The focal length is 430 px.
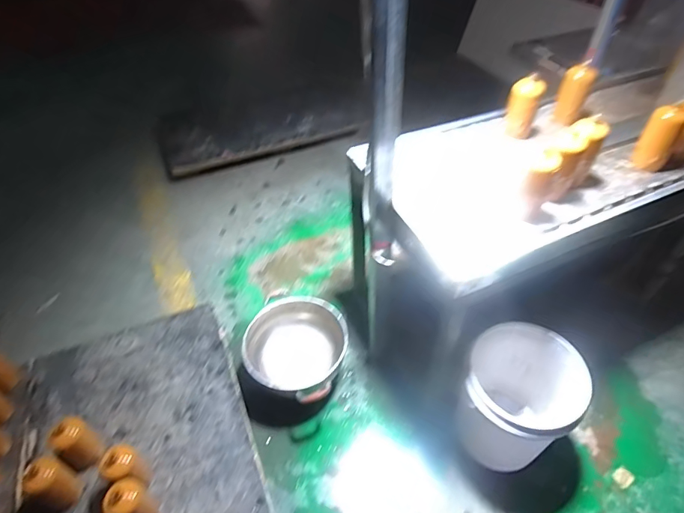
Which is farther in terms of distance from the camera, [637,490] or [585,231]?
[637,490]

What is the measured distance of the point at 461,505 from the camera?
1.232 meters

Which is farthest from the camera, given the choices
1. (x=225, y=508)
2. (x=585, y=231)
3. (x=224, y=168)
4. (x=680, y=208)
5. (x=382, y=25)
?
(x=224, y=168)

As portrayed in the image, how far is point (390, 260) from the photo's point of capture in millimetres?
1177

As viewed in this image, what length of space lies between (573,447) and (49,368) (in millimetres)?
1637

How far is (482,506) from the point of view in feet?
4.024

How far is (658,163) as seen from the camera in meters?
1.123

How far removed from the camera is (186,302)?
1.764 m

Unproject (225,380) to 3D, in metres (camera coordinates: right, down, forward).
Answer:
(-0.370, 0.391, 1.397)

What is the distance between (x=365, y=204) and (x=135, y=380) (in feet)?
3.091

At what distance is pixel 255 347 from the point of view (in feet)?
4.853

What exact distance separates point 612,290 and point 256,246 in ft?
4.680

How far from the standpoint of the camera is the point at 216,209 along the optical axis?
210.8 cm

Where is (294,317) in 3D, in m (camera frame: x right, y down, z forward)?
(-0.160, 0.206, 1.492)

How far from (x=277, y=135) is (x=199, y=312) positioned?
116.2 centimetres

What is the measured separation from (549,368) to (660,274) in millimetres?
638

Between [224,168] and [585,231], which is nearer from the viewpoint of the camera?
[585,231]

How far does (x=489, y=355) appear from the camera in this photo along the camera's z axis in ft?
4.435

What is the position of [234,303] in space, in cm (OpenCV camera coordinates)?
(-42.8, 18.5, 174.0)

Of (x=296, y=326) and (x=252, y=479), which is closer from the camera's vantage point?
(x=252, y=479)

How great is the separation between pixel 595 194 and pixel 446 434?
0.802m

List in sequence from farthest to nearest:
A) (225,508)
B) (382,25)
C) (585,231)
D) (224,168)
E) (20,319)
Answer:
1. (224,168)
2. (20,319)
3. (225,508)
4. (585,231)
5. (382,25)

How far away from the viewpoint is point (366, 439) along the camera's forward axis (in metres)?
1.378
